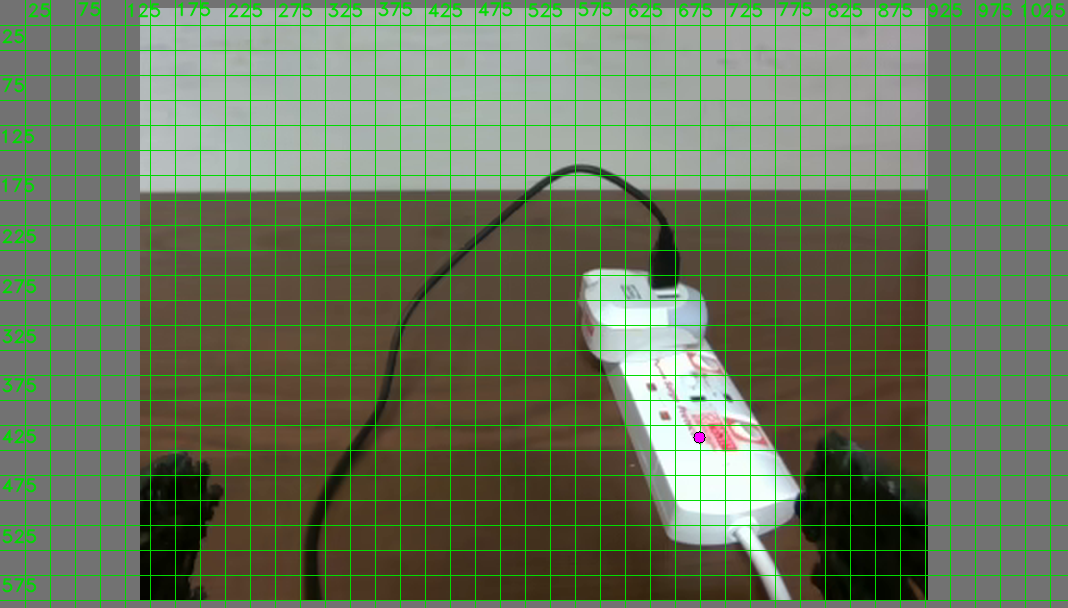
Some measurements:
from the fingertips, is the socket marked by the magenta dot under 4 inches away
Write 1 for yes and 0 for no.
0
